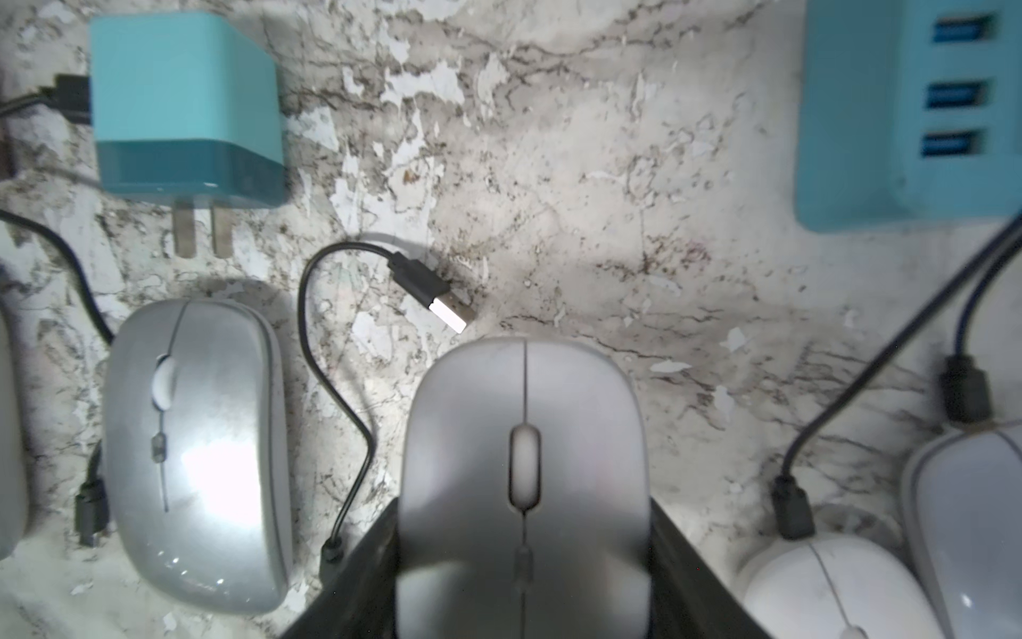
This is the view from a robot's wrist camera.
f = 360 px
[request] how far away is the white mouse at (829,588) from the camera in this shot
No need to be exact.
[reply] I'd estimate 11 centimeters.
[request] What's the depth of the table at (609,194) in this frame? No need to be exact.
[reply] Maybe 12 centimeters.
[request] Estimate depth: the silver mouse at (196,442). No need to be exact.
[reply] It's about 11 centimeters away.
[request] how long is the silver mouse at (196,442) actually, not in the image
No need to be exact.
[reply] It's about 10 centimeters long.
